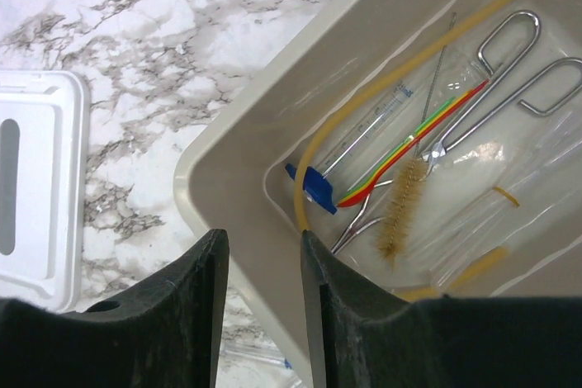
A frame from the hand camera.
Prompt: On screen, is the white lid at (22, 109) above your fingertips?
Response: Yes.

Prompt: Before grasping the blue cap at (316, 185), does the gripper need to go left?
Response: No

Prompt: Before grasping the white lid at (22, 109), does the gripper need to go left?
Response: Yes

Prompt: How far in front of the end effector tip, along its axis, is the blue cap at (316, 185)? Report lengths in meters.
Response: Looks like 0.112 meters.

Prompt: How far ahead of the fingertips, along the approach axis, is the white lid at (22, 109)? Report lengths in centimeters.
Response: Something like 27.4 centimeters.

